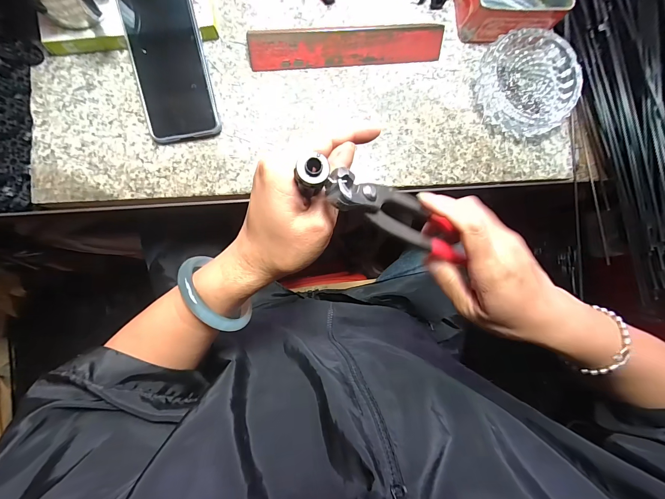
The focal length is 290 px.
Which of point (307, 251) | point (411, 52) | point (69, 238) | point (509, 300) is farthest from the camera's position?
point (69, 238)

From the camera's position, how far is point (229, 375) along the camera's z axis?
24.2 cm

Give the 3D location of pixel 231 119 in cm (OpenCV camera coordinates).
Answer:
(-11.7, -15.0, 34.0)

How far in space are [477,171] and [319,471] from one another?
13.92 inches

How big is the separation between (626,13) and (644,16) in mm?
20

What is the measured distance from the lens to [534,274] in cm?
21.8

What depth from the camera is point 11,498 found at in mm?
185

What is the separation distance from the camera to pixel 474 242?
0.661 ft

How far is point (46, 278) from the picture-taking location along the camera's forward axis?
0.863 meters

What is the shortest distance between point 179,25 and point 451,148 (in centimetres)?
33.4

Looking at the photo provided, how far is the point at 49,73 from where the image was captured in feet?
1.067

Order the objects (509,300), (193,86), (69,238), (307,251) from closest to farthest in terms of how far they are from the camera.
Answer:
(307,251) < (509,300) < (193,86) < (69,238)

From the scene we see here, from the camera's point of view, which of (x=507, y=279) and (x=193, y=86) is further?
(x=193, y=86)

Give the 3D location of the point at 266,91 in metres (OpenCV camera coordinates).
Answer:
(-0.078, -0.186, 0.347)

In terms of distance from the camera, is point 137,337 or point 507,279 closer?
point 507,279

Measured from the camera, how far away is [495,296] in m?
0.210

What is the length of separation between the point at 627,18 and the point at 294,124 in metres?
0.426

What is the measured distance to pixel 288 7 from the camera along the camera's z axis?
357mm

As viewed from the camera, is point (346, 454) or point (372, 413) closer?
point (346, 454)

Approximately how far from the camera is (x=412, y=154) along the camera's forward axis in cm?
35.9

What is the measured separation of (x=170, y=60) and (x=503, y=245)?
37.7 cm

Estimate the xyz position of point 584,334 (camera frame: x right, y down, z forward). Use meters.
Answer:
(0.199, 0.067, 0.231)

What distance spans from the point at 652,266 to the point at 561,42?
11.59 inches
